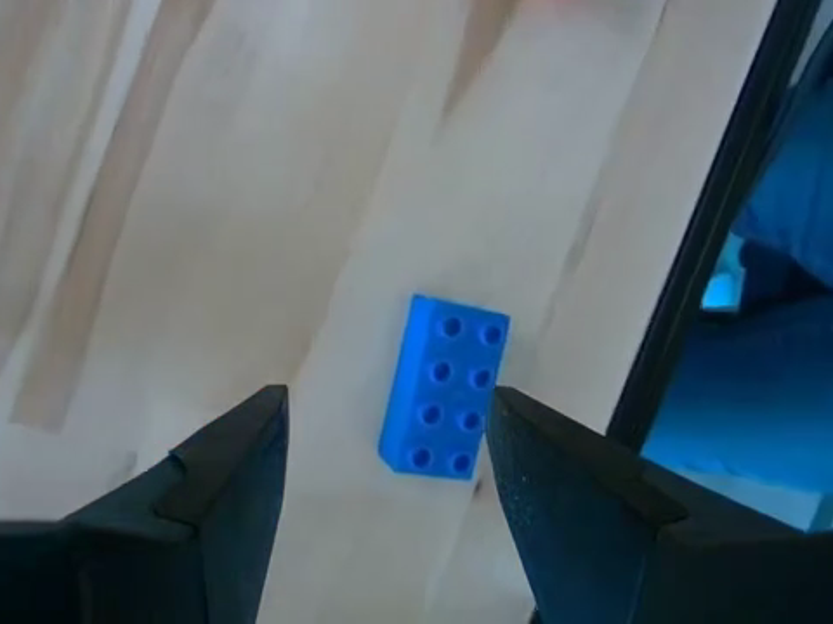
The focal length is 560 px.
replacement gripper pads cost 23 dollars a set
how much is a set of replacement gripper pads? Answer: a set costs 23 dollars.
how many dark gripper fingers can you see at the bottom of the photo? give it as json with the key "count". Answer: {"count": 2}
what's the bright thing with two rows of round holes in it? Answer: it's a blue block, a bit like a toy brick.
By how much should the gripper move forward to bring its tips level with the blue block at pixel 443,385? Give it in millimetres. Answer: 87mm.
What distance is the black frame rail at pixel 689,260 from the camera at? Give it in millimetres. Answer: 248mm.
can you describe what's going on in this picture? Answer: a dark two-fingered gripper is reaching over a pale wooden surface with a small blue block lying between its fingers. a black edge runs diagonally along the right side, with blue fabric-like material beyond it.
